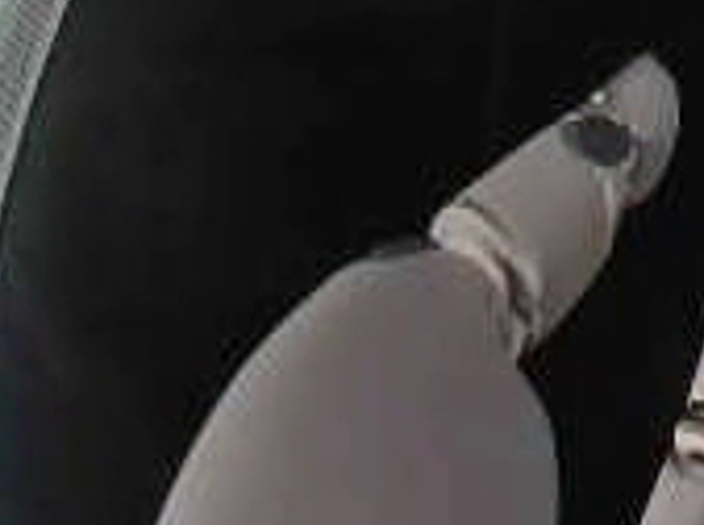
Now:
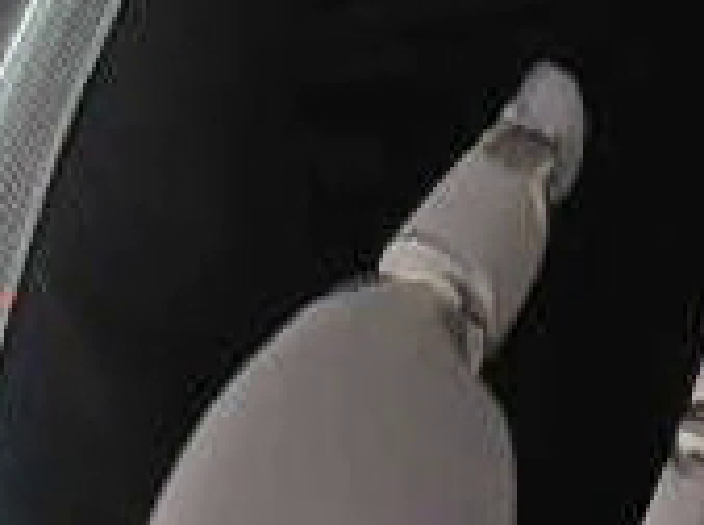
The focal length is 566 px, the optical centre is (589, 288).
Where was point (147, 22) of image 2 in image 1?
out of view
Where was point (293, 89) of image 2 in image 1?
[254, 41]
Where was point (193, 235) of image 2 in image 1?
[161, 198]
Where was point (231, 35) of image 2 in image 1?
out of view
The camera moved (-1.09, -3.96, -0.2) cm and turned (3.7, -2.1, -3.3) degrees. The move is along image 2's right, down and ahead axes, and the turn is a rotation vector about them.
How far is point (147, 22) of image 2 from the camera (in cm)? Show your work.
Same point in image 1: out of view, so can't triangulate
Depth by eye: about 107.8 cm
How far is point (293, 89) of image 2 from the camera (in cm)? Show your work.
Same point in image 1: (254, 41)
Lens distortion: too large to triangulate
Depth by eye: about 88.0 cm
